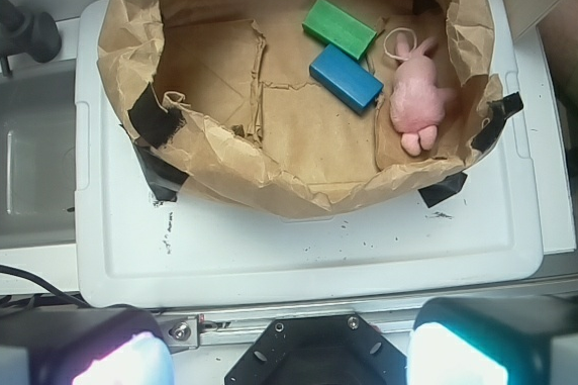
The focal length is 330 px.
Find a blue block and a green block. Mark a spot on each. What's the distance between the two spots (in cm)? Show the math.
Blue block: at (334, 70), depth ≈ 28.7 cm
Green block: at (331, 25), depth ≈ 28.9 cm
Gap across the image ≈ 4.1 cm
Depth gap = 28.9 - 28.7 = 0.2 cm
Total distance = √(gap across the image² + depth gap²) = √(4.1² + 0.2²) = 4.1 cm
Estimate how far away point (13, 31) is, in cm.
28.6
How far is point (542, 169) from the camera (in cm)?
29.7
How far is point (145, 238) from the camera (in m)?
0.29
